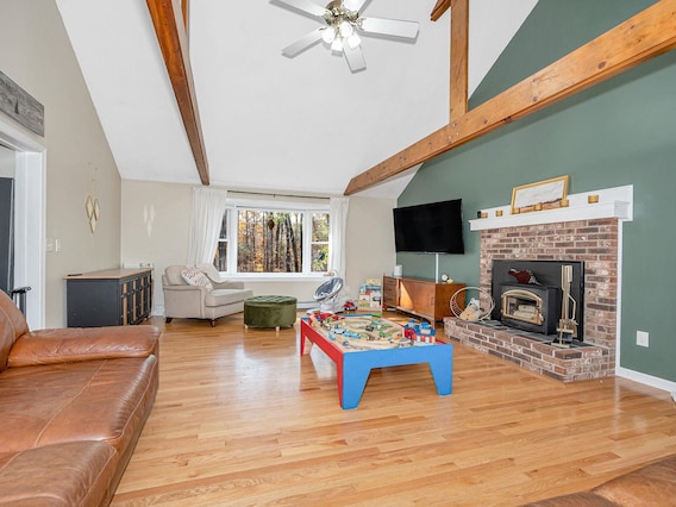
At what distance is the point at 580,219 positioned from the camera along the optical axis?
326cm

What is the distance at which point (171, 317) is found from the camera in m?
4.87

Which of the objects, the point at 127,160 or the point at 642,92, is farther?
the point at 127,160

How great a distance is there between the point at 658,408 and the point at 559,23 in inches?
145

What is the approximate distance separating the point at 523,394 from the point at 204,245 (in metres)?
4.83

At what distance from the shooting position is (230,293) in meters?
5.05

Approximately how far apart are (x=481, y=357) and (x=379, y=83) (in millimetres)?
3506

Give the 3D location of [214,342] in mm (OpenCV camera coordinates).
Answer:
(-1374, 989, 4017)

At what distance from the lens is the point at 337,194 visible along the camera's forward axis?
6555 mm

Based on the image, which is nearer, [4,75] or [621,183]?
[4,75]

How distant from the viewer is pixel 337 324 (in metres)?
3.32

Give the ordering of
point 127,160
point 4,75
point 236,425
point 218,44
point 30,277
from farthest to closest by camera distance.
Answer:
1. point 127,160
2. point 218,44
3. point 30,277
4. point 4,75
5. point 236,425

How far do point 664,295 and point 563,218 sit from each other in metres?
1.00

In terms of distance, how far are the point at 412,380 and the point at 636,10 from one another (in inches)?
142

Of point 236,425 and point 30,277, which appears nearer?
point 236,425

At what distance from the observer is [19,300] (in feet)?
9.78

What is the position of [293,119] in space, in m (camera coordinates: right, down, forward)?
(-0.61, -1.84, 4.94)

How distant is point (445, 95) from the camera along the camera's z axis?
4799mm

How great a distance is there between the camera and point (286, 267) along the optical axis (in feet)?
21.5

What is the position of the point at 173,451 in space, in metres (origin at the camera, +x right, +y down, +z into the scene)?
(-0.85, 1.02, 1.85)

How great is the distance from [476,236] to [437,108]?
1847 mm

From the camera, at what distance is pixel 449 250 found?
5131 millimetres

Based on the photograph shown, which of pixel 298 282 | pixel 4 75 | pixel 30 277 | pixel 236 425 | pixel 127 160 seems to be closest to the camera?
pixel 236 425
